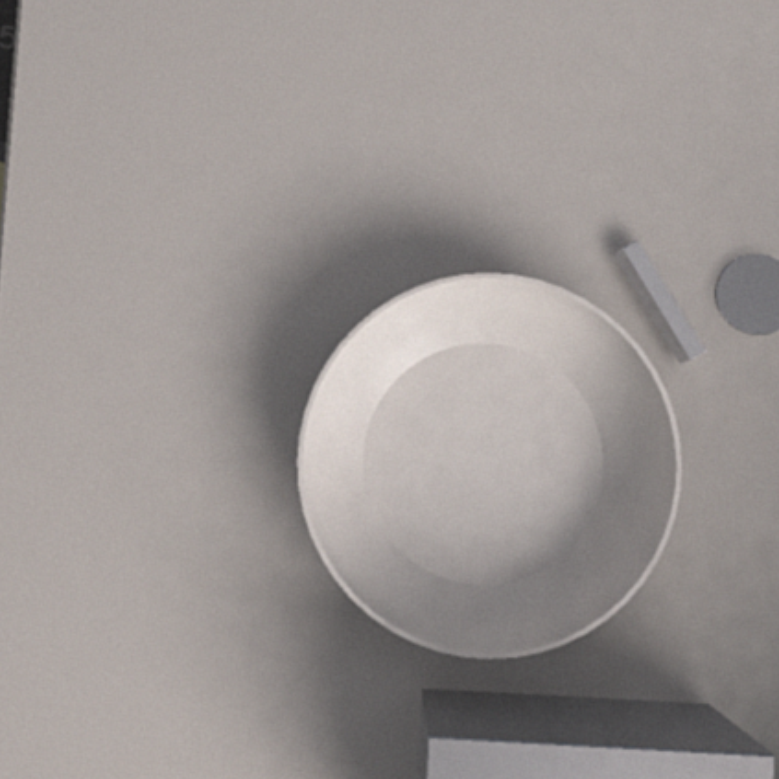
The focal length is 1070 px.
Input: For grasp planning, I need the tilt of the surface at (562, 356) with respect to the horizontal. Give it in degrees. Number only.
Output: 33
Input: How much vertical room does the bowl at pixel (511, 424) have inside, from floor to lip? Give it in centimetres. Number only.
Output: 2.3
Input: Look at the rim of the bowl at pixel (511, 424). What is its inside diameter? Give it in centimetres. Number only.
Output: 10.4
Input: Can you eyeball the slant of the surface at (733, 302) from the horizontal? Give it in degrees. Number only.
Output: 0
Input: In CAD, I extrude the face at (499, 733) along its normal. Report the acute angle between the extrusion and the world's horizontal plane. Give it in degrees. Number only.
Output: 2
